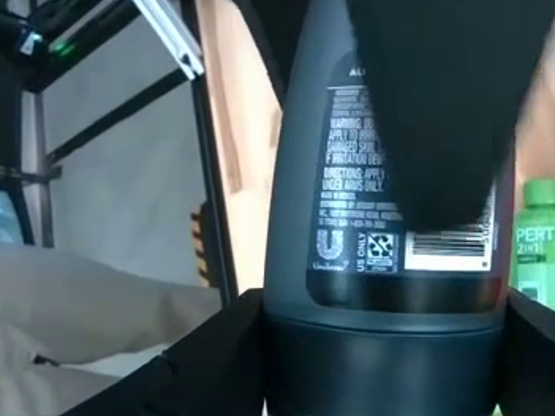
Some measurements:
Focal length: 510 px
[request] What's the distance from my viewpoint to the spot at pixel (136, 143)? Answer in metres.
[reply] 1.97
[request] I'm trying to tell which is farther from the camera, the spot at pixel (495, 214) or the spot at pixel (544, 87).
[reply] spot at pixel (544, 87)
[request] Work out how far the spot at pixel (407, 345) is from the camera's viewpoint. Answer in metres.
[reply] 0.08
